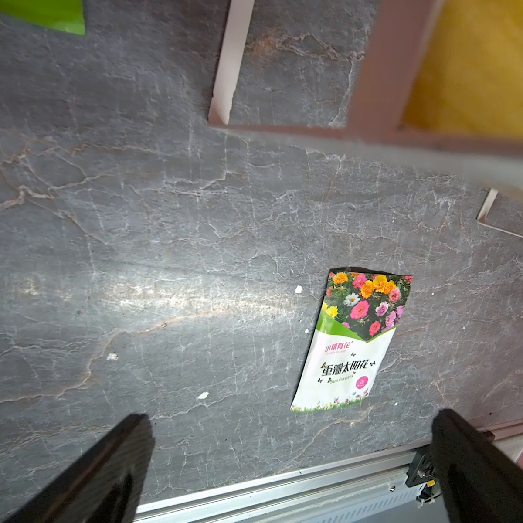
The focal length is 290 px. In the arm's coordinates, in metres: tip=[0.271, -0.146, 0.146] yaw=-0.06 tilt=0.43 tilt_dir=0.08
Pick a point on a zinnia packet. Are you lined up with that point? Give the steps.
Zinnia packet: at (361, 311)
Spot straight below the gripper: (212, 261)
Offset right in the picture ≈ 0.131 m
Offset up in the picture ≈ -0.069 m
Picture right, in the arm's axes = (cos(yaw), sin(yaw)) = (cos(-0.06), sin(-0.06)) = (0.998, -0.060)
Picture up, in the arm's axes = (-sin(yaw), cos(yaw)) = (0.060, 0.998)
Move = offset right * picture right + offset up * picture up = 0.131 * (0.998, -0.060) + (-0.069) * (0.060, 0.998) = (0.127, -0.077) m
Goal = tip + move = (0.271, -0.146) + (0.127, -0.077) = (0.398, -0.223) m
Length of the move = sqrt(0.127^2 + (-0.077)^2) = 0.149 m
Lined up (within 0.02 m)? 0.149 >= 0.02, so no
